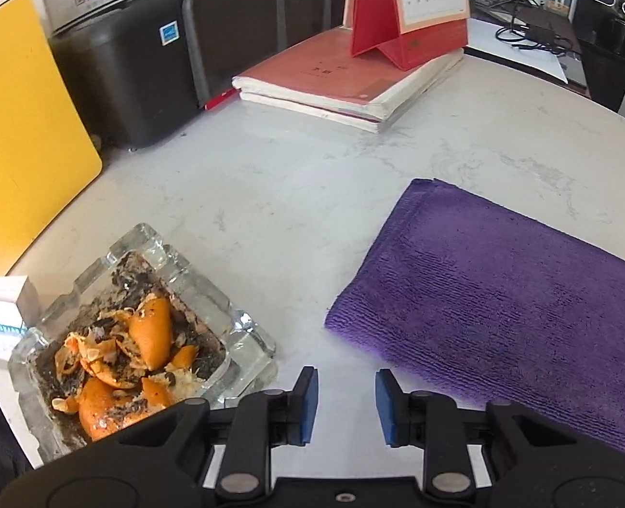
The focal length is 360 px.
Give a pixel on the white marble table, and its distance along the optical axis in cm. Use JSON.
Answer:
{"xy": [289, 193], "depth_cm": 27.2}

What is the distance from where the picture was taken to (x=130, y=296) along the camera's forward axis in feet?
0.701

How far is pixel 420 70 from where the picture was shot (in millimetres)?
343

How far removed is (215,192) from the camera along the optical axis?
0.939ft

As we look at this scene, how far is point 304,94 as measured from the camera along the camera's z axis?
318mm

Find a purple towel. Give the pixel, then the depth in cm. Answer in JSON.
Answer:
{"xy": [554, 310], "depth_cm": 18.2}

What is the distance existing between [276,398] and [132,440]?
44mm

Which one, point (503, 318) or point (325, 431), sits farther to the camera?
point (503, 318)

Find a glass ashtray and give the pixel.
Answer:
(140, 339)

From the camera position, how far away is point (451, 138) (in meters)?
0.306

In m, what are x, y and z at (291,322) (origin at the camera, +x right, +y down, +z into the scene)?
(-0.012, 0.039, 0.203)

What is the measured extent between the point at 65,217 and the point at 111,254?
163 millimetres

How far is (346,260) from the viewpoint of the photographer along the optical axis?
227 millimetres

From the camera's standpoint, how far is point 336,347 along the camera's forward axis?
0.190m

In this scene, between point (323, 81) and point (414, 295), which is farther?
point (323, 81)

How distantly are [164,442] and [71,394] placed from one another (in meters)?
0.155

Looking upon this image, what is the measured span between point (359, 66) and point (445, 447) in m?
0.383

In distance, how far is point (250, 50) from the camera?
36.5cm

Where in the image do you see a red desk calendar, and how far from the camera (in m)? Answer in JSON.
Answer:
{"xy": [405, 11], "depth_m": 0.298}

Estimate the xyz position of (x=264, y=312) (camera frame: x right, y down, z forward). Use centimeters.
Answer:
(-2.9, 3.4, 20.9)

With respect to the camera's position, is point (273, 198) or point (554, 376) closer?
point (554, 376)
